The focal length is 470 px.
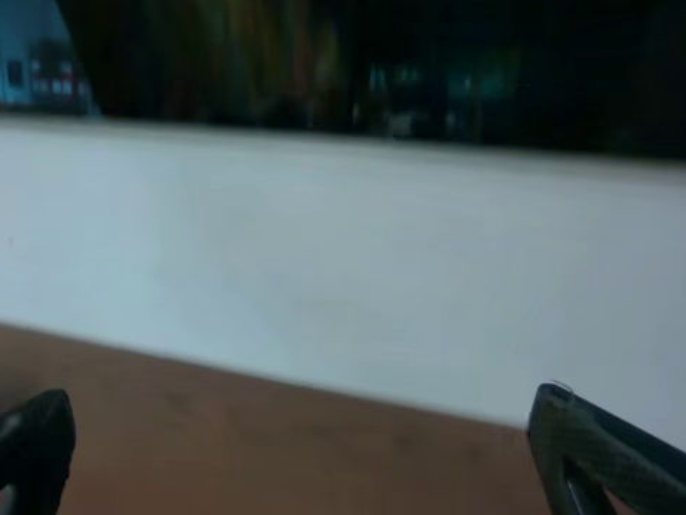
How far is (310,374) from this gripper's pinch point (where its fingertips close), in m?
0.65

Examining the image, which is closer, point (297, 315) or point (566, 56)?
point (566, 56)

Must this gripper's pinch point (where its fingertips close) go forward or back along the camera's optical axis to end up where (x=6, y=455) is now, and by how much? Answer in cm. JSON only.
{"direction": "back", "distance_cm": 2.6}

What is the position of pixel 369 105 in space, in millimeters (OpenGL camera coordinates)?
(35, 207, -636)

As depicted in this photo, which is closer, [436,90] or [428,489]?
[428,489]

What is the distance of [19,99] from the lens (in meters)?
0.72

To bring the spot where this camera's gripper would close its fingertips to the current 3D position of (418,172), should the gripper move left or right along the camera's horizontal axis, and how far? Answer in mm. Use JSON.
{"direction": "right", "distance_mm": 106}

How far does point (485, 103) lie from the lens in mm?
614

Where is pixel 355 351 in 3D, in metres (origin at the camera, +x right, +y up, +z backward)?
(0.016, -0.140, -0.699)

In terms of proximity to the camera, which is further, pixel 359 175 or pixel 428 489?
pixel 359 175

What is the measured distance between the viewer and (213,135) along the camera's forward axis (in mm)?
655

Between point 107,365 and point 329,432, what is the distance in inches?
14.85

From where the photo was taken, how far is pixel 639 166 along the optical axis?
58.7 cm

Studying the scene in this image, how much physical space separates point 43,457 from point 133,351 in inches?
30.08

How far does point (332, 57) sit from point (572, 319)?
47.1cm

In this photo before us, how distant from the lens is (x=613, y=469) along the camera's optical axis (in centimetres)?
7.6

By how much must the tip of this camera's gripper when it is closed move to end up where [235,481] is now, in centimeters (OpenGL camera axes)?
(-11.6, -22.5, -43.3)

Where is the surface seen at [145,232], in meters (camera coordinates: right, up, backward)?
(-0.312, 0.040, -0.704)

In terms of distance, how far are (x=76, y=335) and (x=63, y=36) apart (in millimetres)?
496

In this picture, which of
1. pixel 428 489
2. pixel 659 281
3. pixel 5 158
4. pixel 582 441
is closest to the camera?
pixel 582 441

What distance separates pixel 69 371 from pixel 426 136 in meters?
0.64

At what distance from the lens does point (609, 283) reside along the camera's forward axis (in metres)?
0.62

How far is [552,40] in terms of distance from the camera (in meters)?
0.58

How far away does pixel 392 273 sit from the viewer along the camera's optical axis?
658 mm

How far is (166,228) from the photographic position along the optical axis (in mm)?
695

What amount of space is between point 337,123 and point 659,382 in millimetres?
544

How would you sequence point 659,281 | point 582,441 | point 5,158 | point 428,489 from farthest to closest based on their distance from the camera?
point 5,158
point 659,281
point 428,489
point 582,441
